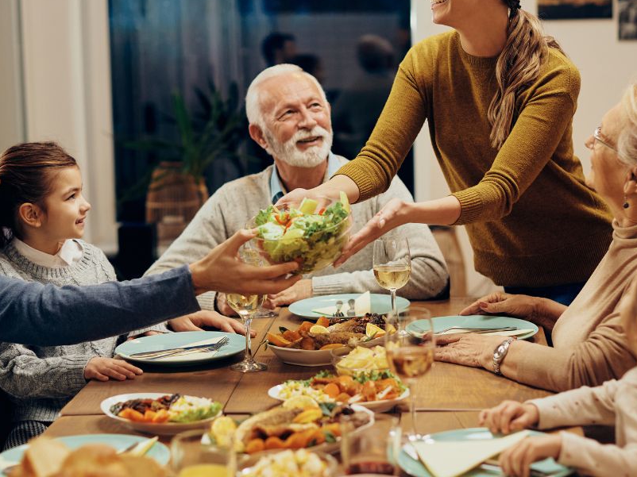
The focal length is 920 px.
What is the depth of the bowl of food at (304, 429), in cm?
137.2
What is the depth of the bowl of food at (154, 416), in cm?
154.0
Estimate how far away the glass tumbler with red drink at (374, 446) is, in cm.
125.5
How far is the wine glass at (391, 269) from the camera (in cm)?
198.6
